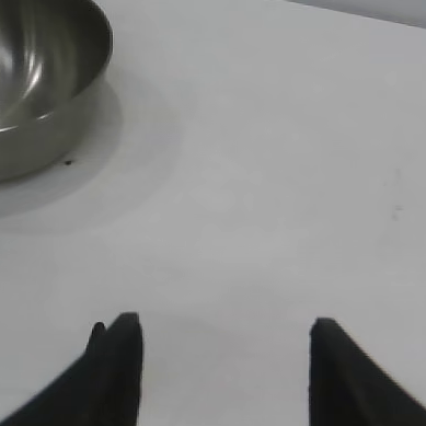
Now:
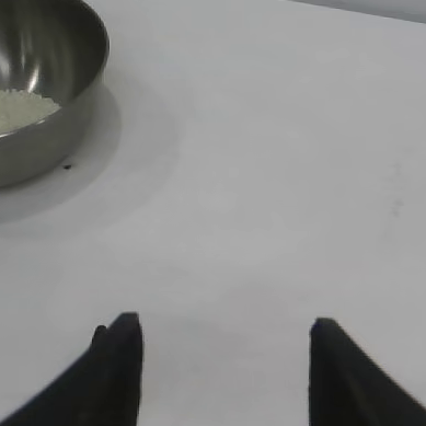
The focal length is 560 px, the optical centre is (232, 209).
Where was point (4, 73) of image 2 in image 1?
[7, 68]
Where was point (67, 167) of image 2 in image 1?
[68, 162]
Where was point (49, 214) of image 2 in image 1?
[49, 209]
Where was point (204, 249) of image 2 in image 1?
[203, 248]
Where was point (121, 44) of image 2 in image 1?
[124, 42]
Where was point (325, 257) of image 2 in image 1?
[324, 260]
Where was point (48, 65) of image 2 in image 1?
[52, 60]
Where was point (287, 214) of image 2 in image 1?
[287, 215]
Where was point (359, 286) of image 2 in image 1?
[358, 289]
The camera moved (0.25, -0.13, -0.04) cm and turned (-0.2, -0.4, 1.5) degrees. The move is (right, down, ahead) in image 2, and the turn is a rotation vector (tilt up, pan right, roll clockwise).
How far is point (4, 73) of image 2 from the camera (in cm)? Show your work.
Same point in image 1: (7, 68)
Lens distortion: small
Without the rotation = (7, 68) rotated by (0.2, 0.4, -1.5) degrees = (8, 72)
Parallax in x = 8 − 4 = 4 px, too small to triangulate
Depth by eye ≈ 43.0 cm
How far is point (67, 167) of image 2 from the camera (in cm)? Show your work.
Same point in image 1: (68, 162)
Lens distortion: small
Without the rotation = (68, 162) rotated by (0.2, 0.4, -1.5) degrees = (71, 164)
Parallax in x = 71 − 67 = 4 px, too small to triangulate
Depth by eye ≈ 39.7 cm
